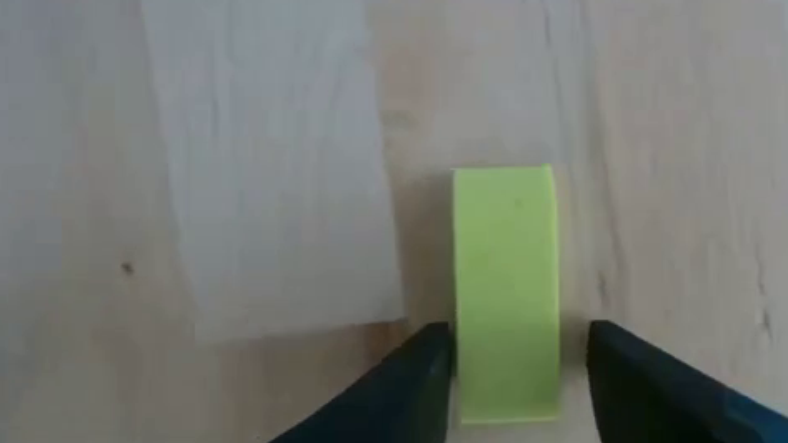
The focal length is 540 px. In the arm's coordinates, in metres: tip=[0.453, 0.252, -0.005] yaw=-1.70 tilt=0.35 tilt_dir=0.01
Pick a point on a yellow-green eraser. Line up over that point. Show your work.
Yellow-green eraser: pixel (507, 285)
Where the gripper would land: (523, 342)
Error right in the picture: about -0.004 m
Error up in the picture: about 0.013 m
Picture right, in the arm's axes = (cos(yaw), sin(yaw)) = (cos(-1.70), sin(-1.70)) = (-0.129, -0.992)
Picture up, in the arm's axes = (-sin(yaw), cos(yaw)) = (0.992, -0.129)
Move = error right * picture right + error up * picture up = -0.004 * (-0.129, -0.992) + 0.013 * (0.992, -0.129) = (0.013, 0.002) m
New position = tip + move = (0.453, 0.252) + (0.013, 0.002) = (0.466, 0.254) m
Length of the move = sqrt(0.013^2 + 0.002^2) = 0.013 m
Already lined up (within 0.02 m)? 0.013 < 0.02, so yes
